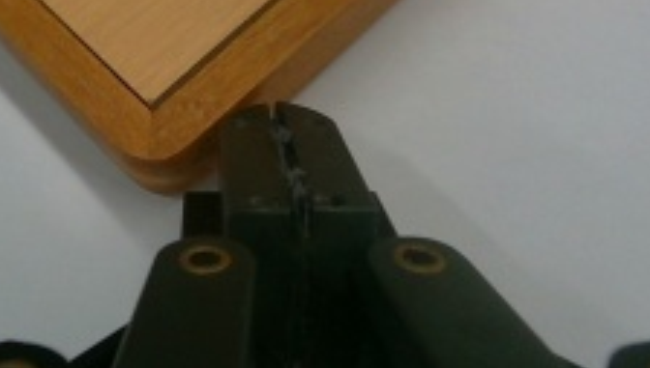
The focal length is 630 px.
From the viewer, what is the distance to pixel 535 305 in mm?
117

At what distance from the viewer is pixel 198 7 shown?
110 millimetres

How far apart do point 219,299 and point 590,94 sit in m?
0.095

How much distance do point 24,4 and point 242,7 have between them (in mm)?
40

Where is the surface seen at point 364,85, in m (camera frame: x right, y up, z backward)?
(0.007, 0.020, -0.127)

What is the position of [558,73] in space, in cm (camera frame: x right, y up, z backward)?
(4.5, 2.2, -13.1)

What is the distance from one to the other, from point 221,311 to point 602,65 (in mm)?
101

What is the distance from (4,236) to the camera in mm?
112

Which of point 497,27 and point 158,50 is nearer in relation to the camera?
point 158,50

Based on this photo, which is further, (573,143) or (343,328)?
(573,143)

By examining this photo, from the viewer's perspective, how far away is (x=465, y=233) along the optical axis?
0.120 meters

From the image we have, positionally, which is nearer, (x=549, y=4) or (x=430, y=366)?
(x=430, y=366)

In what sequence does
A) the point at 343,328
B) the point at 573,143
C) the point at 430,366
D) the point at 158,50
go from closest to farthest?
the point at 430,366 → the point at 343,328 → the point at 158,50 → the point at 573,143

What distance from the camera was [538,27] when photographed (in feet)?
0.438

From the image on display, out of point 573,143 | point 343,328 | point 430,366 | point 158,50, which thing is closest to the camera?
point 430,366

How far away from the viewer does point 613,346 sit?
4.58 inches

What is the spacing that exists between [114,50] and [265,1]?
0.094 ft

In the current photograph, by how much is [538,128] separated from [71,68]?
0.088 m

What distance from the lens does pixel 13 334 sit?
0.351 feet

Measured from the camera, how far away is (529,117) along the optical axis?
0.419ft

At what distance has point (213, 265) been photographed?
0.230ft

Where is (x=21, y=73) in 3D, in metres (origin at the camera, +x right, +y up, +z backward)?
(-0.063, 0.023, -0.122)

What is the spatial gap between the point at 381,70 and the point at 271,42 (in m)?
0.028
